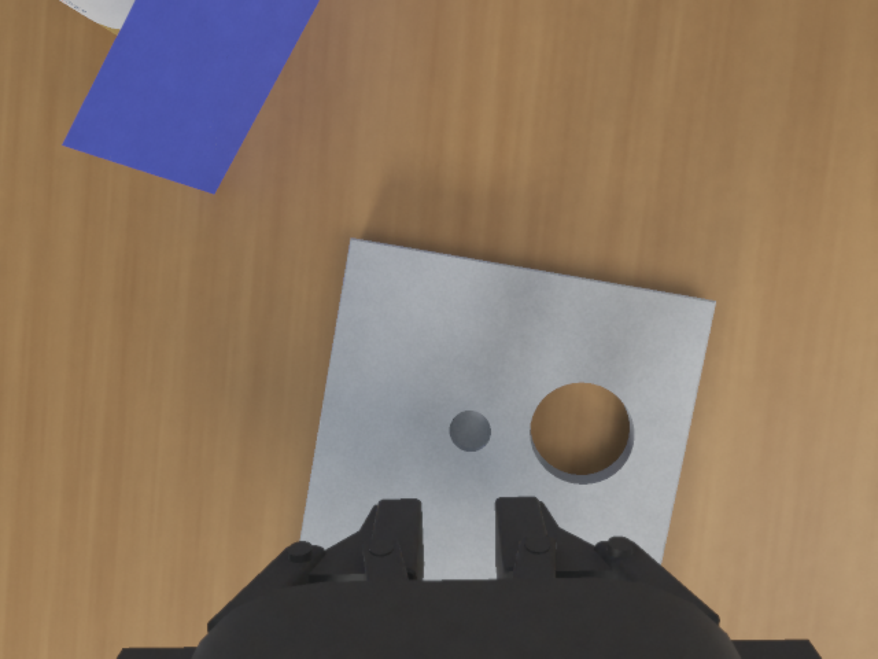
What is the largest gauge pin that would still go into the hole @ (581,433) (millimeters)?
25
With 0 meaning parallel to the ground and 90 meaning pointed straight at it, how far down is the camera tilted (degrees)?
81
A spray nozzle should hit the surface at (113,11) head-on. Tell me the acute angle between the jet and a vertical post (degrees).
90
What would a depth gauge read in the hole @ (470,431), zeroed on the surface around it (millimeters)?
4
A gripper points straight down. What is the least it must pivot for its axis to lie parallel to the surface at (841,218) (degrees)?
90
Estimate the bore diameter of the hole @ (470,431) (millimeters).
10
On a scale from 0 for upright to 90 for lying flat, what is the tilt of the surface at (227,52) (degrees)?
0
